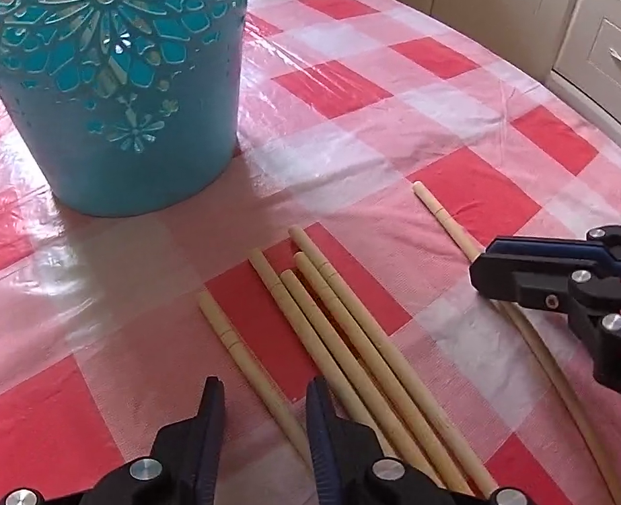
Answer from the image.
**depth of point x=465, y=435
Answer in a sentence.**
Seen from the camera, point x=465, y=435 lies at a depth of 122 mm.

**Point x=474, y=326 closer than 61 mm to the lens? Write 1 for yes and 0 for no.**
0

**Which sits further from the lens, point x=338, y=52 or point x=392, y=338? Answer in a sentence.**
Of point x=392, y=338 and point x=338, y=52, the more distant from the viewpoint is point x=338, y=52.

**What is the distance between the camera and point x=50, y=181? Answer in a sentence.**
The range from the camera to point x=50, y=181 is 158 mm.

